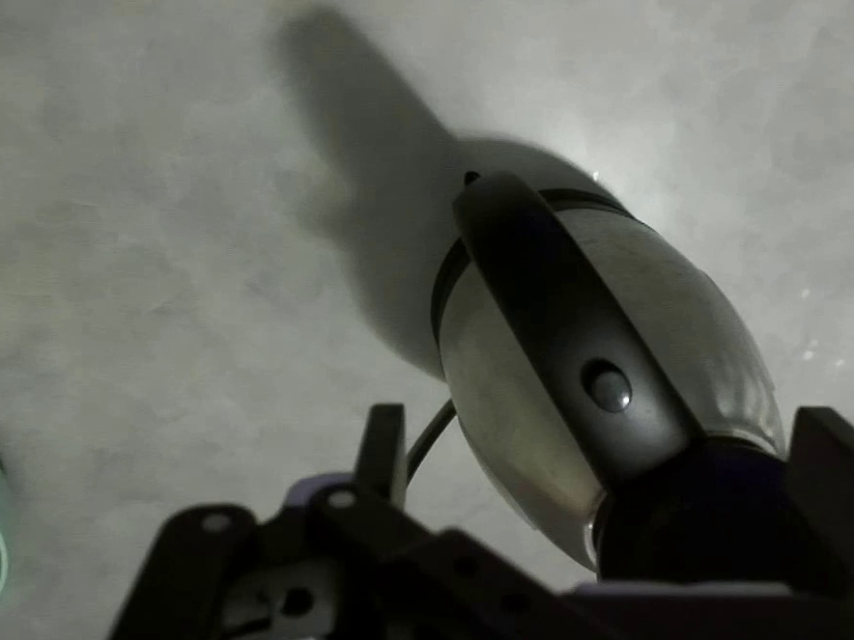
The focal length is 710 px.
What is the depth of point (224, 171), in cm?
41.8
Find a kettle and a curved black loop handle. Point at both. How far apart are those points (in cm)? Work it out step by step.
Kettle: at (612, 384), depth ≈ 24.6 cm
Curved black loop handle: at (578, 336), depth ≈ 24.6 cm
Gap in the image plane ≈ 2.1 cm
Depth gap = 24.6 - 24.6 = 0.0 cm
Distance = √(gap in the image plane² + depth gap²) = √(2.1² + 0.0²) = 2.1 cm
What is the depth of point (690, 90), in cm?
43.7
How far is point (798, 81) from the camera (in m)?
0.44
